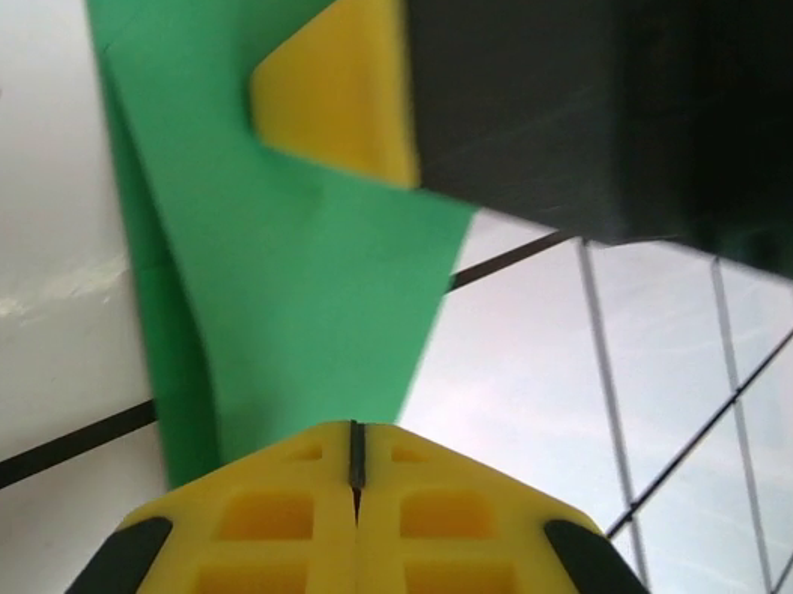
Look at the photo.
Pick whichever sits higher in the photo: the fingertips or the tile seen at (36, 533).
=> The fingertips are higher in the photo.
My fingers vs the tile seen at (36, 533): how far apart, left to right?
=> Close to 5.1 cm left.
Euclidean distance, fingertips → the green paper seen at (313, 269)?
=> Roughly 4.4 cm.
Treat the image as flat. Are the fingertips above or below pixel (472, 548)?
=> The fingertips appear above pixel (472, 548) in the image.
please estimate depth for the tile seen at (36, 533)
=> It's roughly 9.3 cm from the lens.
